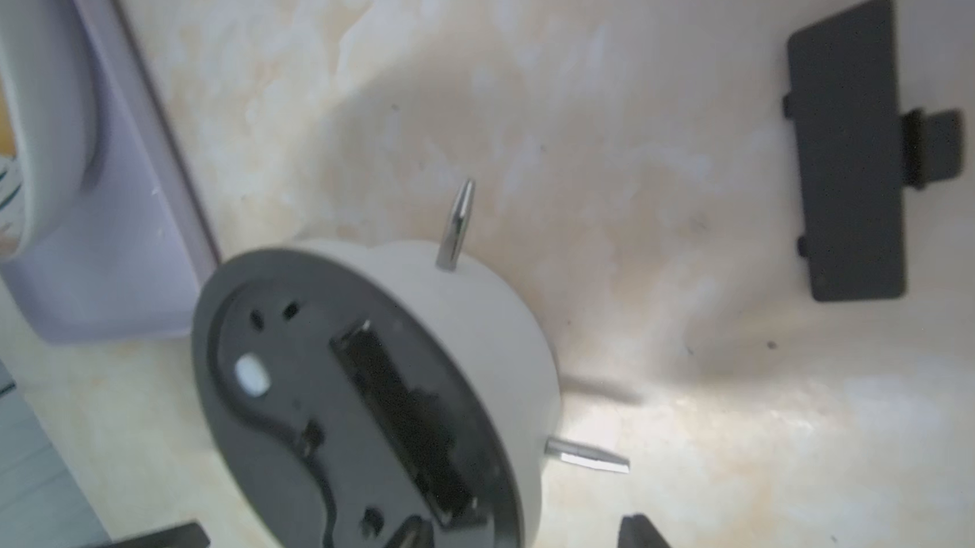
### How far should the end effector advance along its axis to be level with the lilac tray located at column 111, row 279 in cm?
15.8 cm

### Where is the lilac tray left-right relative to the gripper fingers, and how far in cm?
Left by 26.2 cm

